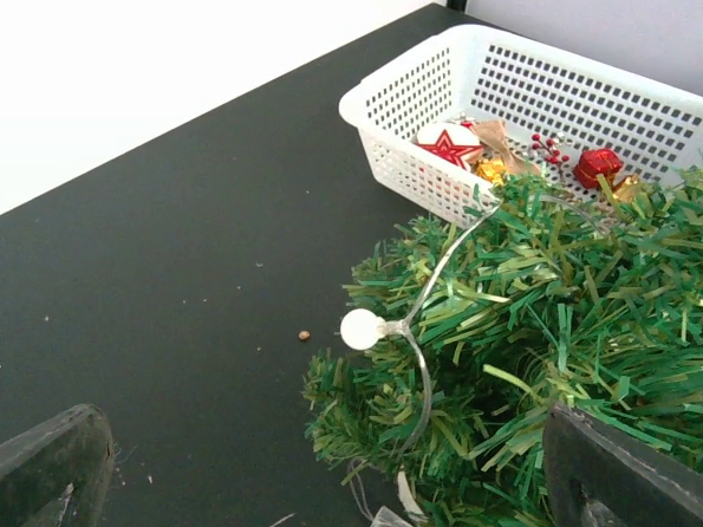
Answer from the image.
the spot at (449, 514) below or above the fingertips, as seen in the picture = below
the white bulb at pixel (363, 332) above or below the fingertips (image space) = above
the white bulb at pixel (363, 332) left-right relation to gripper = right
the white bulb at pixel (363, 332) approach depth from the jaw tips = 8 centimetres
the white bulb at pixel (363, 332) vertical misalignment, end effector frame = 3 centimetres down
